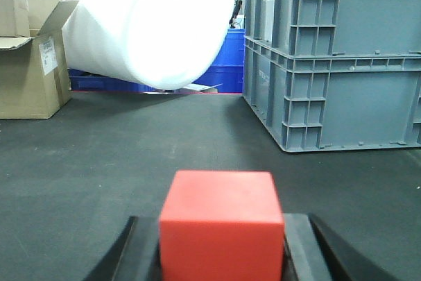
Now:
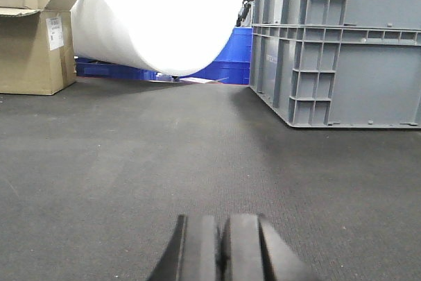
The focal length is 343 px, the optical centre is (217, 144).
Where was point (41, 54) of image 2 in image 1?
[35, 80]
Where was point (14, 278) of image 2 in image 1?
out of view
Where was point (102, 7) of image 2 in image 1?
[93, 27]
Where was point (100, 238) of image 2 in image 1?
out of view
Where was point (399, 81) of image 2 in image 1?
[387, 104]
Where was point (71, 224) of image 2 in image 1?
out of view
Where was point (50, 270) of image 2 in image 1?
out of view
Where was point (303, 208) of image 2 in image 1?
hidden
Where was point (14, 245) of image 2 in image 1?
out of view
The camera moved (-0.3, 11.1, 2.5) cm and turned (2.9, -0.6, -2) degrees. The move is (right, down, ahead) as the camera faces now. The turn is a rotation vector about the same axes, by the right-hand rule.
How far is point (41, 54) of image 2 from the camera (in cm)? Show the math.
In image 1: (35, 80)
Lens distortion: small
With the camera's turn undone = (35, 80) rotated by (-2.9, 0.6, 2) degrees = (43, 92)
Parallax in y = 92 - 54 = 38 px
Pixels from centre = 92 - 144 = -52 px
Depth = (focal length · move down - pixels from centre · move ahead) / parallax = (343 · 11.1 - (-52) · 2.5) / 38 = (3807.3 - (-130)) / 38 = 3937.3 / 38 = 103.6 cm
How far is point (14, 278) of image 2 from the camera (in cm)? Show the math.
In image 1: out of view, so can't triangulate
Estimated depth ≈ 33.1 cm
